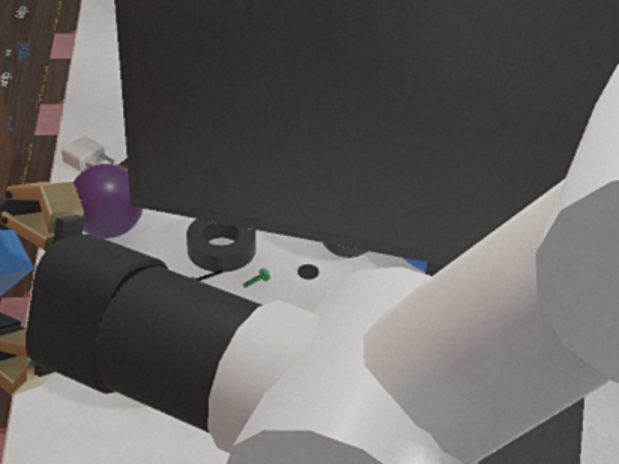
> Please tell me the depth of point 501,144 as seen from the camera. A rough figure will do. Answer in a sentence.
I'd say 72 centimetres.
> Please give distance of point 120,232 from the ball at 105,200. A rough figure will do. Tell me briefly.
4 centimetres
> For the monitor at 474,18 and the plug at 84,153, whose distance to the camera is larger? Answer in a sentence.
That's the plug.
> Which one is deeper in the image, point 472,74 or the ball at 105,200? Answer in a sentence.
The ball at 105,200 is more distant.
